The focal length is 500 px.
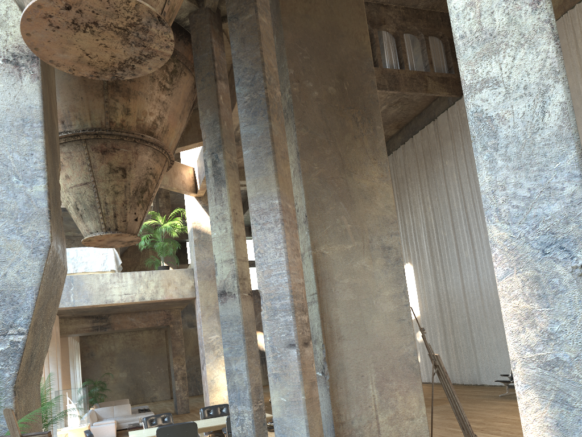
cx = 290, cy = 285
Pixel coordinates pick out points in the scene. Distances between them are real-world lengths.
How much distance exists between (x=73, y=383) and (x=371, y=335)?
61.6 ft

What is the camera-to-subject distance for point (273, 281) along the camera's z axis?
4333 millimetres

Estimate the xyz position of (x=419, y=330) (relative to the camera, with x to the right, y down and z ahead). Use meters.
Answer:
(4.62, 1.61, 17.99)

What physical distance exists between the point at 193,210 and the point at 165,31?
30.3ft

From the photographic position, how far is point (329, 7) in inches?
228

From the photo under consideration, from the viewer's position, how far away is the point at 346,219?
5419 mm

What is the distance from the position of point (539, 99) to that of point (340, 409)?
12.7 ft

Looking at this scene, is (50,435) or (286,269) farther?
(286,269)

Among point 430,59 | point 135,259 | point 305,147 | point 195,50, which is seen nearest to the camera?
point 305,147

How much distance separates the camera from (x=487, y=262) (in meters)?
14.5

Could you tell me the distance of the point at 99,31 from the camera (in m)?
2.79

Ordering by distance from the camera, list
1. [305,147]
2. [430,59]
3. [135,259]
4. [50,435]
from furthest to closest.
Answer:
[135,259]
[430,59]
[305,147]
[50,435]

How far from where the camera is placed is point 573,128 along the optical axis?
1.64 metres

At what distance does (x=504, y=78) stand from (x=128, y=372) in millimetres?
26819

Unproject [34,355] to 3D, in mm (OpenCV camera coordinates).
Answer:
(-2328, 627, 4531)

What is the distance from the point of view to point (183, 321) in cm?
2799

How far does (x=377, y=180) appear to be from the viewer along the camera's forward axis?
5.62 m

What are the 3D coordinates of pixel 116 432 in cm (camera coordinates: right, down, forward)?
(-487, 406, 1391)

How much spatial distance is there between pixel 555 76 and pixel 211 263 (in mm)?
10571

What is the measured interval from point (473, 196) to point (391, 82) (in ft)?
13.5

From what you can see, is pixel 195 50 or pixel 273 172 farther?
pixel 195 50

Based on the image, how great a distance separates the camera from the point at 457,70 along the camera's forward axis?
1532 cm

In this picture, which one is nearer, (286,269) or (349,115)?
(286,269)
